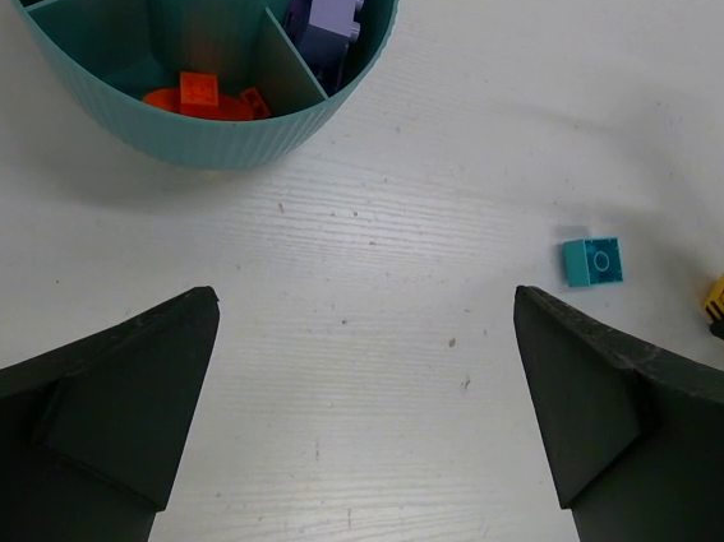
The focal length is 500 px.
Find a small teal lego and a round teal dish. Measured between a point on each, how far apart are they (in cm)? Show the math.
Small teal lego: at (591, 260), depth ≈ 33.3 cm
Round teal dish: at (118, 37), depth ≈ 20.7 cm
Difference across the image ≈ 26.9 cm
Depth difference = 33.3 − 20.7 = 12.6 cm
Total distance = √(difference across the image² + depth difference²) = √(26.9² + 12.6²) = 29.7 cm
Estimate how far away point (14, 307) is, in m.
0.23
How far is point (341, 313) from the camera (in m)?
0.28
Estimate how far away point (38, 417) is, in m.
0.07
